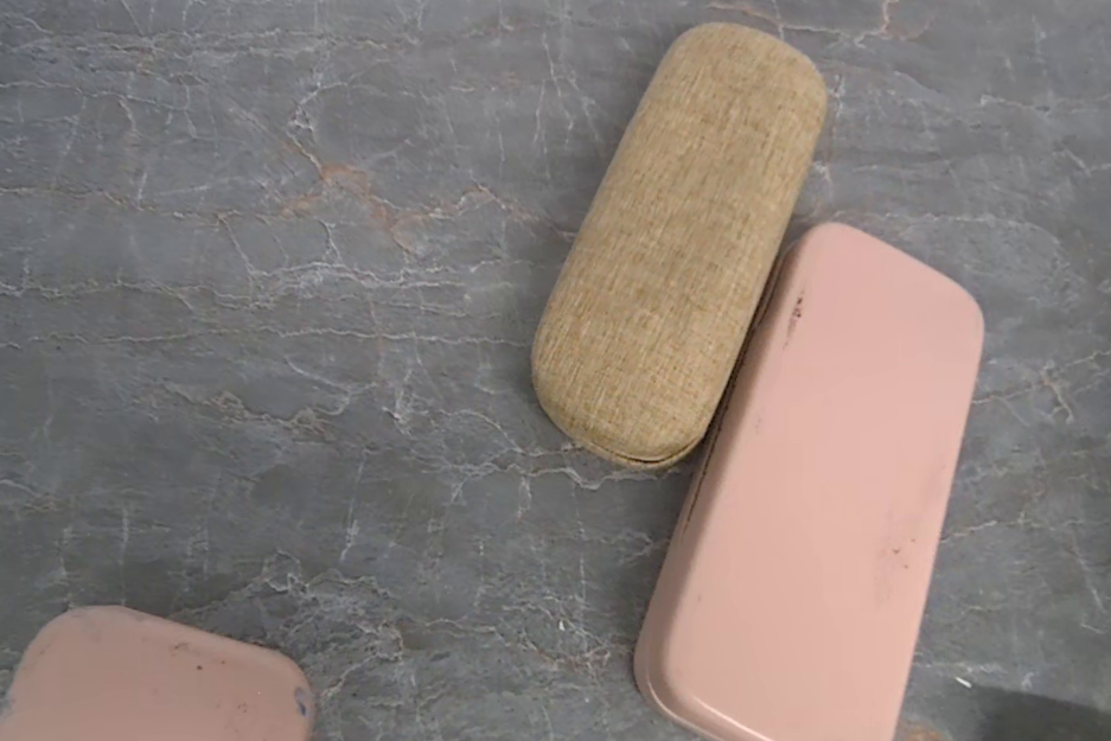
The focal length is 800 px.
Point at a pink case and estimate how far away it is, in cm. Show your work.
Pixel: (784, 617)
Opposite edges: (703, 463), (938, 540)
Size in the image = sqrt((938 - 703)**2 + (540 - 463)**2) = 247 px
True size ~ 7.3 cm
Depth = focal length * true size / size in the image = 800 * 7.3 / 247 = 23.6 cm
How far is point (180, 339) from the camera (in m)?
0.243
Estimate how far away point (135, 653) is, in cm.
19.1
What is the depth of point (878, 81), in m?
0.325
